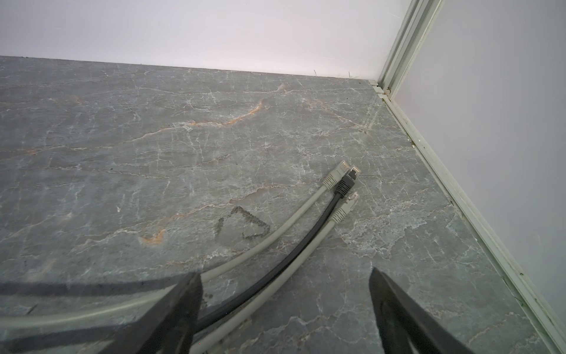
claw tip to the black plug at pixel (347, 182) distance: 14.3 cm.
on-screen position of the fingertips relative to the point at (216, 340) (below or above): Above.
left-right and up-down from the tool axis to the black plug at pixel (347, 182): Right 6.9 cm and down 2.0 cm.
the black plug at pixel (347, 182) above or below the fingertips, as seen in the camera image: Above.
